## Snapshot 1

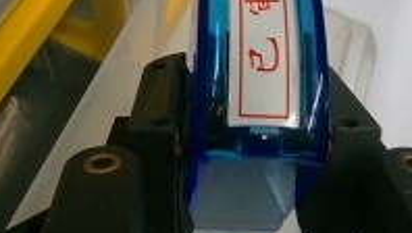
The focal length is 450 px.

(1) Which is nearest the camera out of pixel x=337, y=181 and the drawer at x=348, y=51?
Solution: pixel x=337, y=181
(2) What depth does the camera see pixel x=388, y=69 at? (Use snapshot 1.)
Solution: 27.0 cm
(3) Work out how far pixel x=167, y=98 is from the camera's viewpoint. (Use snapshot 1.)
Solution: 8.9 cm
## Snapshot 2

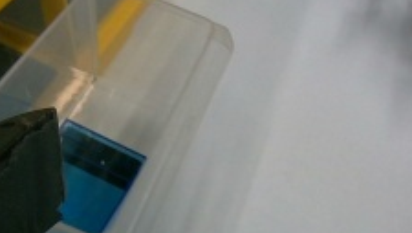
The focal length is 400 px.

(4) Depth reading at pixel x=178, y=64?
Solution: 23.0 cm
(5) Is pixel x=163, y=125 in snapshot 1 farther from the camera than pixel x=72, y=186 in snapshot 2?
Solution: nope
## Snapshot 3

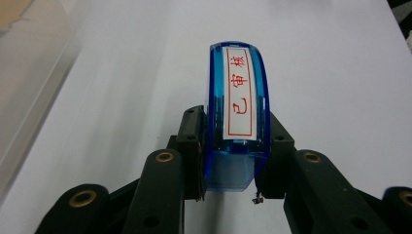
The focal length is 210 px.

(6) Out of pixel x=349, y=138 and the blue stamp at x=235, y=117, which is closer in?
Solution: the blue stamp at x=235, y=117
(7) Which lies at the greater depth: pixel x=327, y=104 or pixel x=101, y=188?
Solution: pixel x=327, y=104
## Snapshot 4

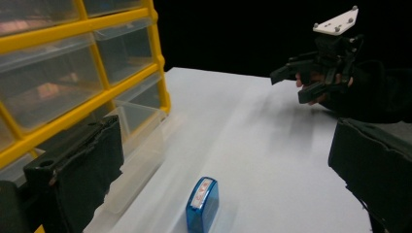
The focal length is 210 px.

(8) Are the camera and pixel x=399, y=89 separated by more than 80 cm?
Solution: nope
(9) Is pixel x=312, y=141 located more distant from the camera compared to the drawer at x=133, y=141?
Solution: yep
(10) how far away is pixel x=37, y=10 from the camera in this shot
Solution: 21.8 cm
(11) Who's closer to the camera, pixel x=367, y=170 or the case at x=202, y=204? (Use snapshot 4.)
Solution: pixel x=367, y=170
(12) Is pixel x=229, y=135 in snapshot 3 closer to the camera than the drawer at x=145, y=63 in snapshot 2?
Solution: yep
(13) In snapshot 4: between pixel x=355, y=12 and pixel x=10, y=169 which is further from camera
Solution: pixel x=355, y=12
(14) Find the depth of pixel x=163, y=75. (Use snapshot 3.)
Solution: 16.4 cm
